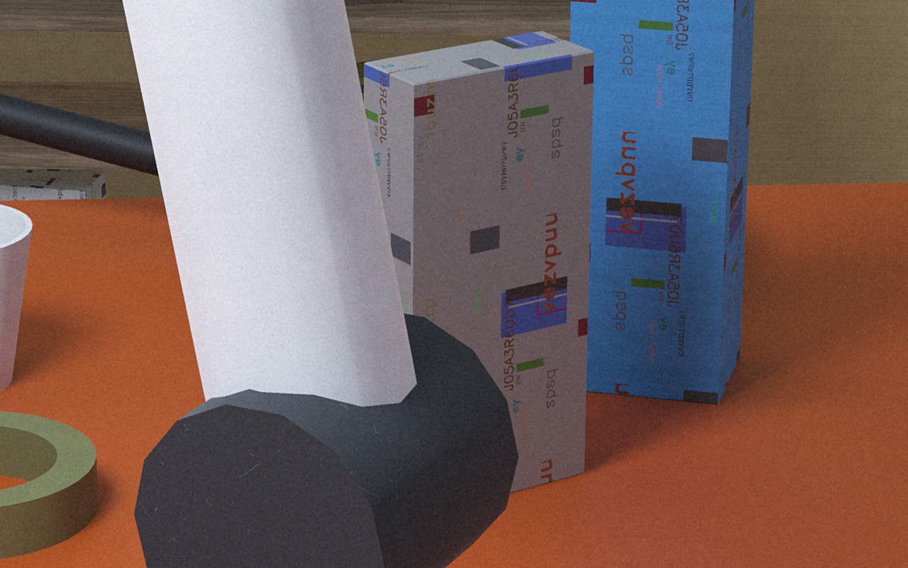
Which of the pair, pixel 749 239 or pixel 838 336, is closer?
pixel 838 336

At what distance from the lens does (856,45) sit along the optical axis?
4.137 metres

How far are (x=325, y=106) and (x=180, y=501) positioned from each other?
13.3cm

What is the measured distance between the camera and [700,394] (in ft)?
5.119

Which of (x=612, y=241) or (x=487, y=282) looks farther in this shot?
(x=612, y=241)

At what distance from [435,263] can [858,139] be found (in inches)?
111.59

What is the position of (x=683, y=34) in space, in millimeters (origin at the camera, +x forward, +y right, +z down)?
(1504, 105, -114)

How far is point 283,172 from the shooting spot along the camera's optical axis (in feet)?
3.291

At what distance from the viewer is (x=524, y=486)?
1.463 meters

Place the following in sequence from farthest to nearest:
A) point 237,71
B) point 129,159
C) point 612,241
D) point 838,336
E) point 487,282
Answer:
point 129,159 → point 838,336 → point 612,241 → point 487,282 → point 237,71

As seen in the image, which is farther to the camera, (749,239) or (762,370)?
(749,239)

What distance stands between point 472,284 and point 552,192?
54 millimetres

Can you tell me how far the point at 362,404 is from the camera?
102.5 centimetres

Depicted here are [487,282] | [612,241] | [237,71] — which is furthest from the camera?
[612,241]

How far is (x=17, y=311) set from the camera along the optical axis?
5.122 ft

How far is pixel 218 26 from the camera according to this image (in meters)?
0.991

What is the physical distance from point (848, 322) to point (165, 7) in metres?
0.737

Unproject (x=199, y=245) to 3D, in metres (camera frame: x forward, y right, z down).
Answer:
(1.017, -0.078, -0.012)

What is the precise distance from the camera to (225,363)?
102.6 centimetres

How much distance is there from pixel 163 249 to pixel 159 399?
0.702ft

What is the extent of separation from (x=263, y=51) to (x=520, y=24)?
2133mm

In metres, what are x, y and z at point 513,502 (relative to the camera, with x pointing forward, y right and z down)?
(1.451, 0.026, 0.096)

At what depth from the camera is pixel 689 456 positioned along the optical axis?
4.925 ft
